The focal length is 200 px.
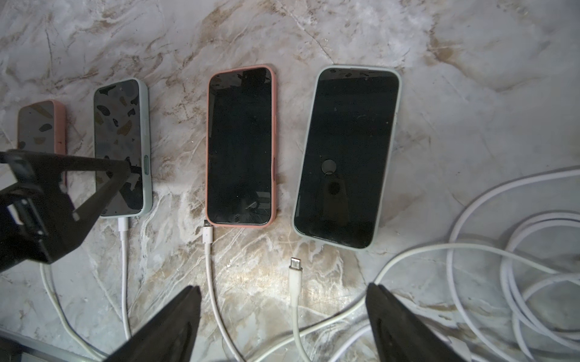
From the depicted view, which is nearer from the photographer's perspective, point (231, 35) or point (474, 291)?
point (474, 291)

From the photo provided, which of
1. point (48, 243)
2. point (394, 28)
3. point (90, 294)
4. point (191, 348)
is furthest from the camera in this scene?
point (90, 294)

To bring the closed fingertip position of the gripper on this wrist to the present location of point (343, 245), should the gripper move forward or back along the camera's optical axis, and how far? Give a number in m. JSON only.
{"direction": "forward", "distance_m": 0.081}

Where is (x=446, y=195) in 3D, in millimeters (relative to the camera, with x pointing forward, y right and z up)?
(170, 135, -12)

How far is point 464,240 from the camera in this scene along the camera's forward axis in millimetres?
165

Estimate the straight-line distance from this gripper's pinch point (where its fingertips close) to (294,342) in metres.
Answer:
0.13

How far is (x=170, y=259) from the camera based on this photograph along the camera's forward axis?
0.22 m

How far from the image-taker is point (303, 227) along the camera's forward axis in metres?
0.18

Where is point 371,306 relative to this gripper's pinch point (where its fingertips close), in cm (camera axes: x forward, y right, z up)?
(0.2, 4.0, -0.6)

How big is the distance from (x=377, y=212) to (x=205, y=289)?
0.19 metres

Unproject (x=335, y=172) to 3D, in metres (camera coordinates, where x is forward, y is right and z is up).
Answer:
(0.180, 0.044, 0.006)

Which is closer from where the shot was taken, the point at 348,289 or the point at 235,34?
the point at 348,289

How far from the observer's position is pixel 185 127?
9.04 inches

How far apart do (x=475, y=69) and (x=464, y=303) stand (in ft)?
0.59

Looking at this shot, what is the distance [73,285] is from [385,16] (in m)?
0.45

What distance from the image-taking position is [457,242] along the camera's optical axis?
16.3cm

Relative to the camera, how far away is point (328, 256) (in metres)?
0.19

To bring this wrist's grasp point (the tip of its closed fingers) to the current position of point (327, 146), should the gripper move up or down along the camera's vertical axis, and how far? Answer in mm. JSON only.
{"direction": "up", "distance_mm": 78}

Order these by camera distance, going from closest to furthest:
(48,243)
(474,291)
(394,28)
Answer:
(48,243), (474,291), (394,28)

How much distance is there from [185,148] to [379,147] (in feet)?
0.66

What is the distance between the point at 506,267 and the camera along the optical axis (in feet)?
0.50

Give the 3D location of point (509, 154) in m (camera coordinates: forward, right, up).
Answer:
(0.162, 0.179, 0.019)

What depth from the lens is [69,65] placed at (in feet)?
0.90

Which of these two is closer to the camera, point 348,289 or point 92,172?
point 348,289

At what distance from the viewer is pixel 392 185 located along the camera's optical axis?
0.588 ft

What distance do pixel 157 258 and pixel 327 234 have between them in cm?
19.1

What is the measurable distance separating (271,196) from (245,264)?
7.2 cm
